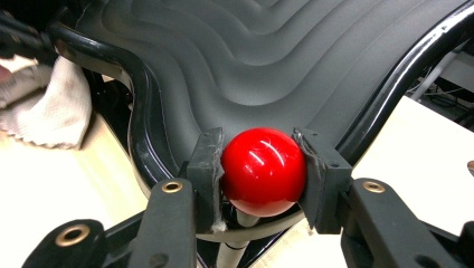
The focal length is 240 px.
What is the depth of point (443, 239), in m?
0.06
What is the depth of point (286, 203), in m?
0.09
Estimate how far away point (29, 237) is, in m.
0.18
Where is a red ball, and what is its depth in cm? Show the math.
Position in the image: (264, 170)
Edges: (264, 127), (264, 217)
Span in the image = 217 - 127 = 90 px
True span ≈ 3.3 cm
Depth = focal length * true span / span in the image = 240 * 3.3 / 90 = 8.8 cm
